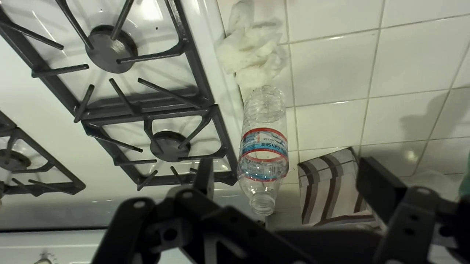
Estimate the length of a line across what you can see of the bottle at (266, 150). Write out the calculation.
True size: about 5.8 cm
Opposite edges: (240, 147), (287, 153)
Apparent size = sqrt((287 - 240)^2 + (153 - 147)^2) = 47 px
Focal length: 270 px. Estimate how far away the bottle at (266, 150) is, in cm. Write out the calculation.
Depth = focal length * true size / apparent size = 270 * 5.8 / 47 = 33.3 cm
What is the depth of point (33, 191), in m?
0.68
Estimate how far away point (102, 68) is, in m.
0.40
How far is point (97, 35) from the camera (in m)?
0.37
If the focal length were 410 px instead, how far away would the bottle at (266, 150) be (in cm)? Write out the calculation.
Depth = focal length * true size / apparent size = 410 * 5.8 / 47 = 50.6 cm
